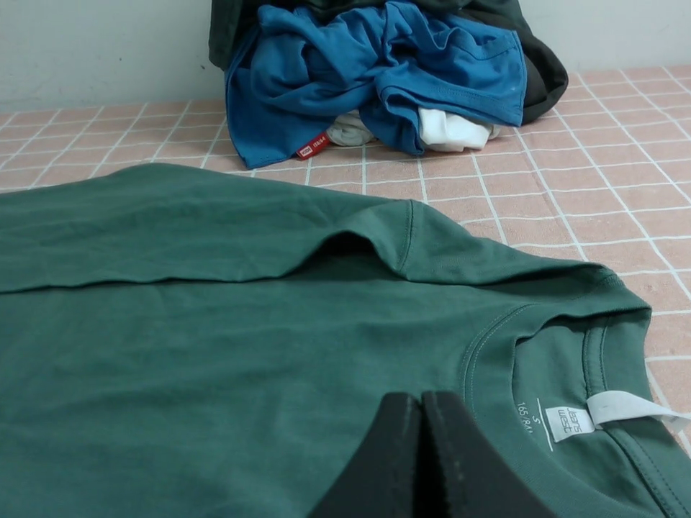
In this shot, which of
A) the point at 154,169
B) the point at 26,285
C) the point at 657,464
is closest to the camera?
the point at 657,464

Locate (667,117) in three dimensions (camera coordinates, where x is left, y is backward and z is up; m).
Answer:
(-0.309, -0.610, 0.136)

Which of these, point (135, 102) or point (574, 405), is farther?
point (135, 102)

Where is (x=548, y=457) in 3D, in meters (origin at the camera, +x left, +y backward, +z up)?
(-0.090, -0.285, -0.089)

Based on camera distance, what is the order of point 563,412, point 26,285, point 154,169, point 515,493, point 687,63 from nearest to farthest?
point 515,493 → point 563,412 → point 26,285 → point 154,169 → point 687,63

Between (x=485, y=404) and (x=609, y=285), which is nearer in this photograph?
(x=485, y=404)

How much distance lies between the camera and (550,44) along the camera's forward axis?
2.387 feet

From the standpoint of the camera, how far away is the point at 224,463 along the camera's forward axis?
309 mm

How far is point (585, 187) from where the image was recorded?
507 millimetres

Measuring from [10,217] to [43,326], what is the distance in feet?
0.54

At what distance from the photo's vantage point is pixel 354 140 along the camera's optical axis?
60.2 cm

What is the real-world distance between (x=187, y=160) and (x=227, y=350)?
0.29 m

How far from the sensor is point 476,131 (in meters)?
0.58

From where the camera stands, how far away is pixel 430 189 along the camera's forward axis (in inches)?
20.70

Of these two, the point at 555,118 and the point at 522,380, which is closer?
the point at 522,380

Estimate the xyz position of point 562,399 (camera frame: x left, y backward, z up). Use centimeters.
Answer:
(-10.8, -31.7, -7.0)

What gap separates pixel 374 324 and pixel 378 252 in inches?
2.30

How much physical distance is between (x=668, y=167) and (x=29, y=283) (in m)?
0.49

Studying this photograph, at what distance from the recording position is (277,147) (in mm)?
597

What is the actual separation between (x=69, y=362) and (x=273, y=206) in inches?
6.89

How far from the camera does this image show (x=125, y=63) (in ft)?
2.49

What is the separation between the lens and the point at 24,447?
0.33 m

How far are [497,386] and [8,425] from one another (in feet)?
0.82
